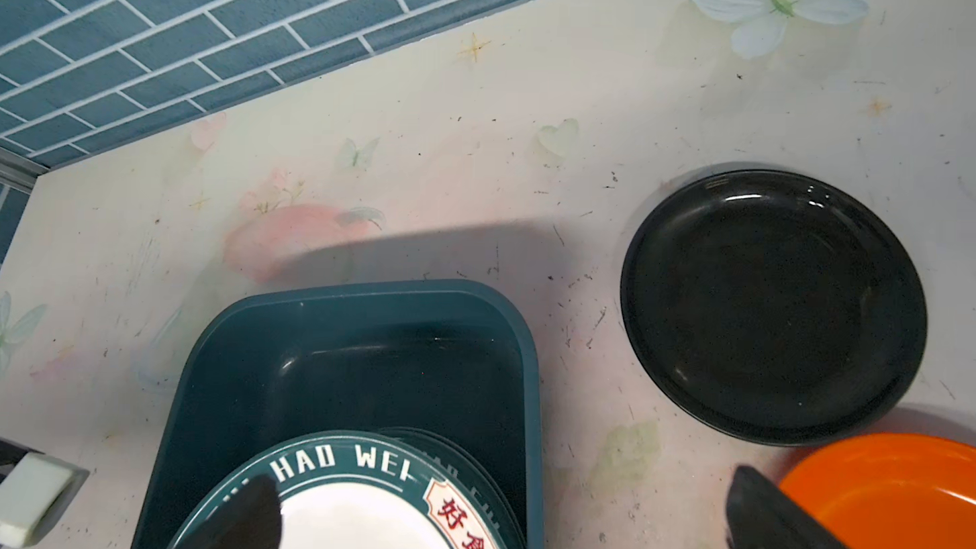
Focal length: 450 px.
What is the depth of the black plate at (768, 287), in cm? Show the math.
Actual size ≈ 15.0 cm
Edges: (773, 170), (773, 443)
Apparent size = 443 − 170 = 273 px
Distance = focal length × actual size / apparent size = 450 × 15.0 / 273 = 24.7 cm
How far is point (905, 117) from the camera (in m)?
0.287
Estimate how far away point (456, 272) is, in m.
0.352
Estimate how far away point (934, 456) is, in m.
0.216
